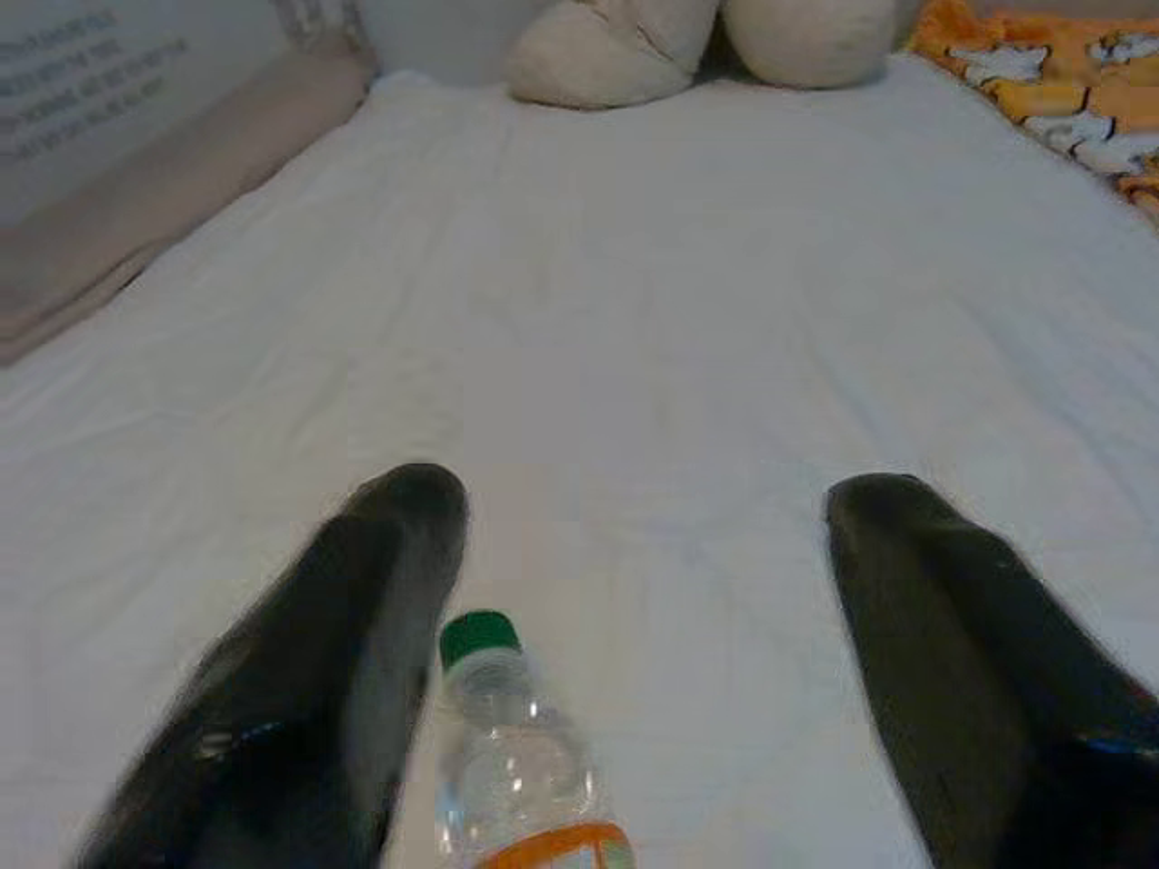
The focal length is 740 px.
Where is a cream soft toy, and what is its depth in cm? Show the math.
Location: (593, 53)
Opposite edges: (511, 54), (886, 54)
Size in the image = 886 - 511 = 375 px
Real size ≈ 44.7 cm
Distance from the camera = focal length · real size / size in the image = 740 · 44.7 / 375 = 88.2 cm
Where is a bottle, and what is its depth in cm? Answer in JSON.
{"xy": [526, 804], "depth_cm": 21.2}
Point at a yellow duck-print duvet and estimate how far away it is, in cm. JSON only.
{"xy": [1076, 82], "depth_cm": 78.9}
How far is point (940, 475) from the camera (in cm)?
35.5
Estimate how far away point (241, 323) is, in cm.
53.4
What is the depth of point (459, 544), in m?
0.108
